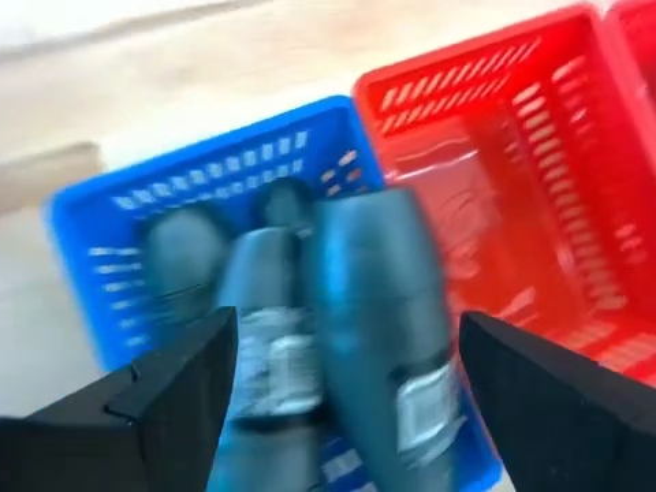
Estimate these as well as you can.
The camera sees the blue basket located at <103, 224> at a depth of 15.9 centimeters.
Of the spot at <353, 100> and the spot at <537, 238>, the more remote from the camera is the spot at <537, 238>.
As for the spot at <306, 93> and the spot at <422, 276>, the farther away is the spot at <306, 93>.
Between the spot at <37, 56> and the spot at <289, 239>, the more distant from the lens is the spot at <37, 56>.
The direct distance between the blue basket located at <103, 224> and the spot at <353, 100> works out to 10.5 centimeters.
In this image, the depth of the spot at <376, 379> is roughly 14.0 centimeters.
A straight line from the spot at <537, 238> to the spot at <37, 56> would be 27.2 centimeters long.
